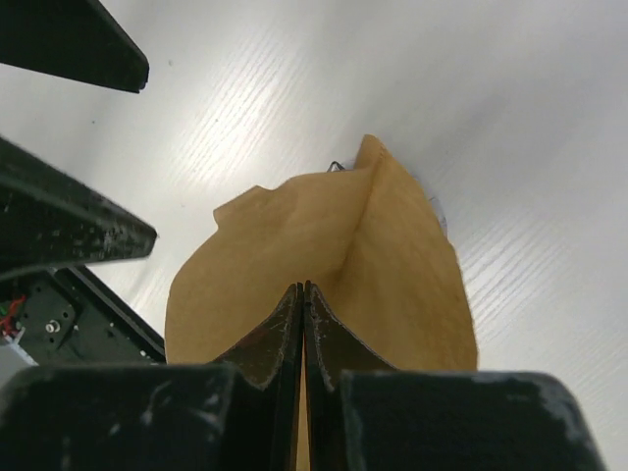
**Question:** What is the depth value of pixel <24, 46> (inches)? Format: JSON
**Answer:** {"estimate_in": 4.7}

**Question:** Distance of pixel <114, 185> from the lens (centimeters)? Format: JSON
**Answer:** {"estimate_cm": 35.8}

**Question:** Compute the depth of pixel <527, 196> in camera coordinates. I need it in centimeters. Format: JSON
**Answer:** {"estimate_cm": 26.3}

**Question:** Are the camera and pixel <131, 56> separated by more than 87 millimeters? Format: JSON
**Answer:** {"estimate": true}

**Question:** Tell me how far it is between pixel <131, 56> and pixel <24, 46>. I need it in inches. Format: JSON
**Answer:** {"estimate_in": 1.2}

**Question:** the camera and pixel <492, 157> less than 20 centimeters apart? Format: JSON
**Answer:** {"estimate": false}

